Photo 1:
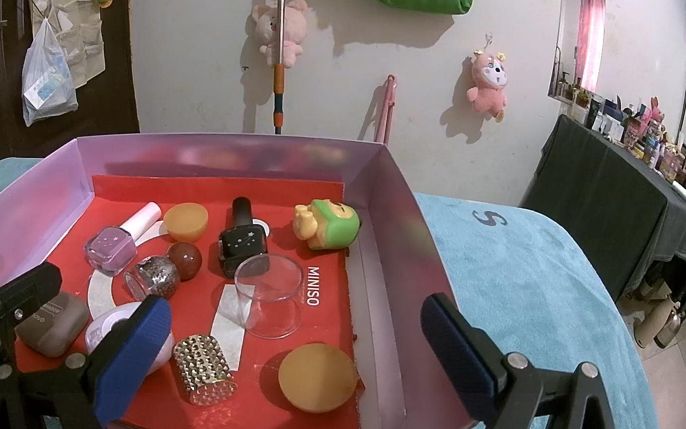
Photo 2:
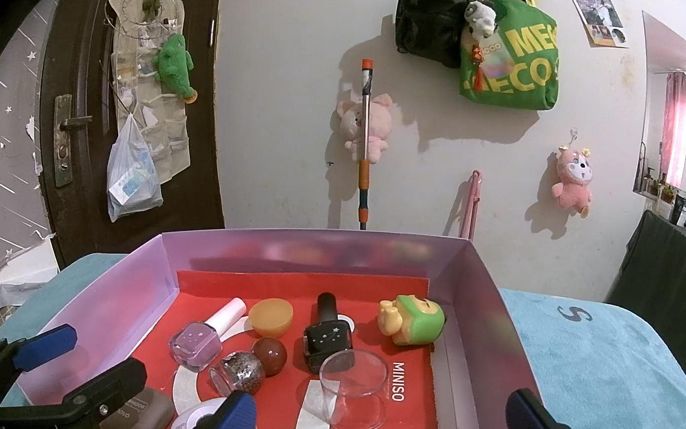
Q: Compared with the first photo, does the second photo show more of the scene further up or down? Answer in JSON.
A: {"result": "up"}
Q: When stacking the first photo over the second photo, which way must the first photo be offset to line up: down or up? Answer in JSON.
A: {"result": "down"}
